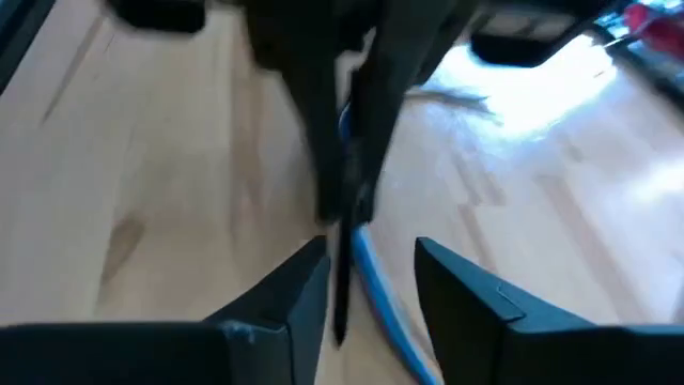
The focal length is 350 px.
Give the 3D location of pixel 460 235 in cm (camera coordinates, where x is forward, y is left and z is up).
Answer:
(20.0, -6.8, -2.4)

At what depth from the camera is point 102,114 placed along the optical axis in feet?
0.547

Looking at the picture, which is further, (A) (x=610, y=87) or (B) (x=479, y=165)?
(A) (x=610, y=87)

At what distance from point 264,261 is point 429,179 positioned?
12.0cm

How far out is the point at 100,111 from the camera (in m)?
0.168

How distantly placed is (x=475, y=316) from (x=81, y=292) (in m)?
0.129

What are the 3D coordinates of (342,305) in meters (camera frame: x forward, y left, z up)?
(0.148, 0.000, -0.048)

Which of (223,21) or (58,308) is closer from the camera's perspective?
(58,308)

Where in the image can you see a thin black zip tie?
(342, 289)

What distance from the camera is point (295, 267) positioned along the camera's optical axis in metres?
0.078

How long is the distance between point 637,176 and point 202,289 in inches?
15.35

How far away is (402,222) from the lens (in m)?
0.190

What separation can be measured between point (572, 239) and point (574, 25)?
0.514 ft

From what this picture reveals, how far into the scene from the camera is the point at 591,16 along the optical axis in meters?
0.125

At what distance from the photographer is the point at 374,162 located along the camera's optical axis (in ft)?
0.354

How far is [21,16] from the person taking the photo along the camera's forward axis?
18.4cm

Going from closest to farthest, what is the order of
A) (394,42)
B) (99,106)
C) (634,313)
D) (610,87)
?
(394,42) → (99,106) → (634,313) → (610,87)

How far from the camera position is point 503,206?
22.9cm
